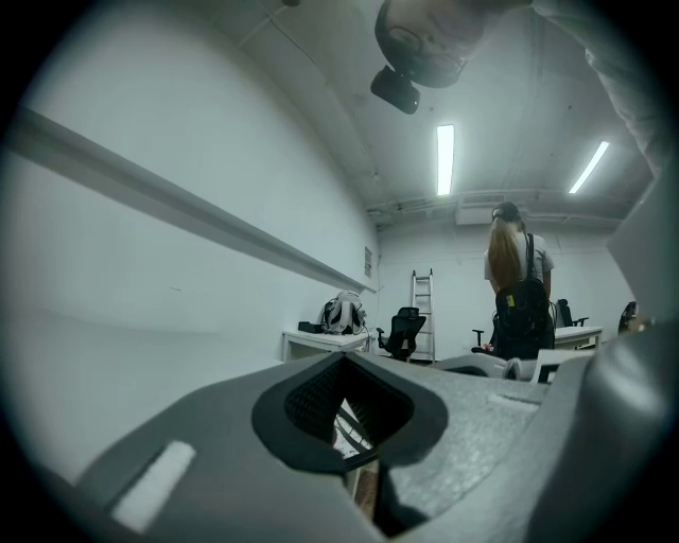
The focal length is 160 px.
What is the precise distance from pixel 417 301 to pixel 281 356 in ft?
8.47

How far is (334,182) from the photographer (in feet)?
6.72

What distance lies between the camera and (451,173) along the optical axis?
5.721ft

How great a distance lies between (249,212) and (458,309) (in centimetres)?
339.7

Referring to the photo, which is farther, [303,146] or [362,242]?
[362,242]

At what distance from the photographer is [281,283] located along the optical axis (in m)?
1.34

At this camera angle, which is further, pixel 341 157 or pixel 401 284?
pixel 401 284

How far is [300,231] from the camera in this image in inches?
56.11

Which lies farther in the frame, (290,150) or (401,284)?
(401,284)

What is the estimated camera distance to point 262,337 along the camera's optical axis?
1.11 m

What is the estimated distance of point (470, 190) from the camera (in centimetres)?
219.1

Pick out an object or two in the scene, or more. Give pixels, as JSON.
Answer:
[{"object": "ladder", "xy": [423, 312]}, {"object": "backpack", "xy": [523, 292]}]

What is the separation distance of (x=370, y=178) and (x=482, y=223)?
2.44 m

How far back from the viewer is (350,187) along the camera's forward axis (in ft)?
8.29

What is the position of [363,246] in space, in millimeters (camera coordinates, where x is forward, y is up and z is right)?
(2740, 452, 406)

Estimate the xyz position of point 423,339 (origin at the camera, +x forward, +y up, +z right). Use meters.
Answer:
(2.641, -1.250, 1.550)

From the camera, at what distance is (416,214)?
3160 mm

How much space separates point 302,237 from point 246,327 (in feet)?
2.96
